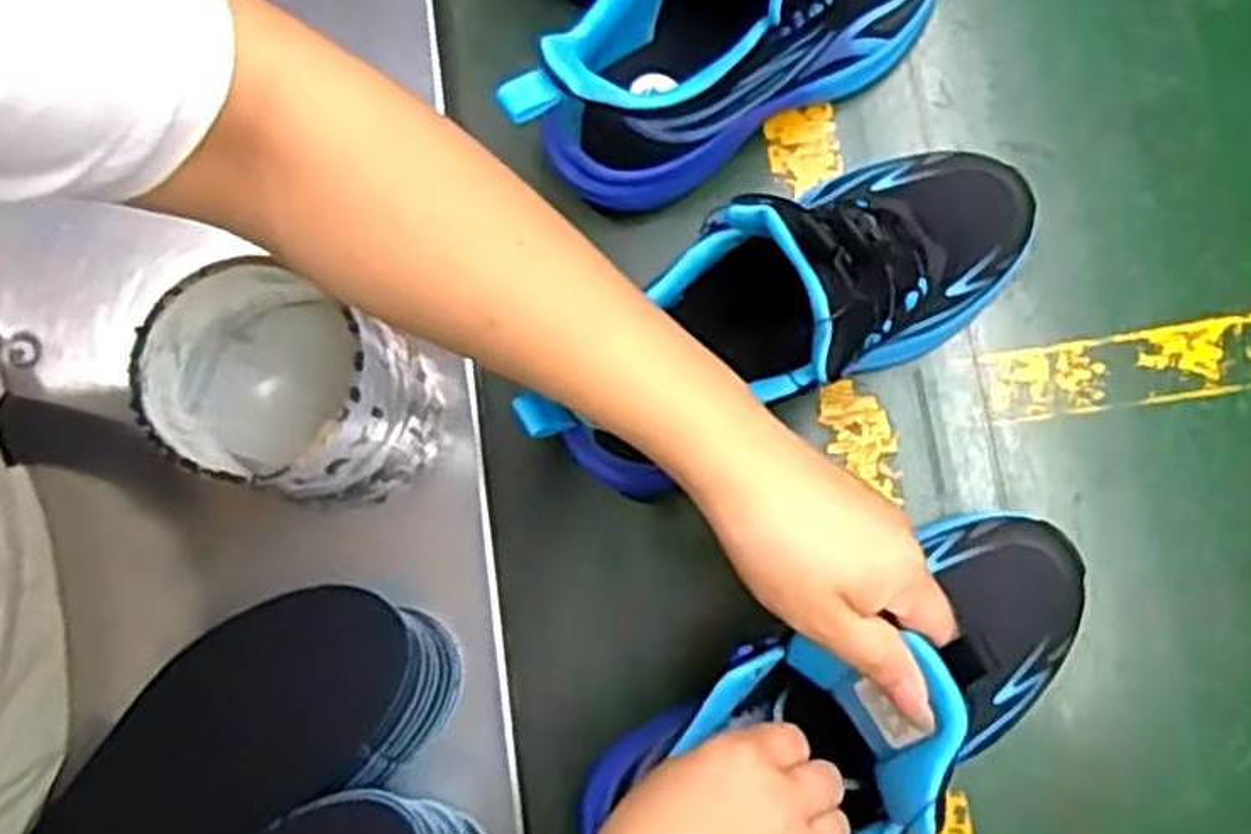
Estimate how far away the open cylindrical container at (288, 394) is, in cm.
43.9
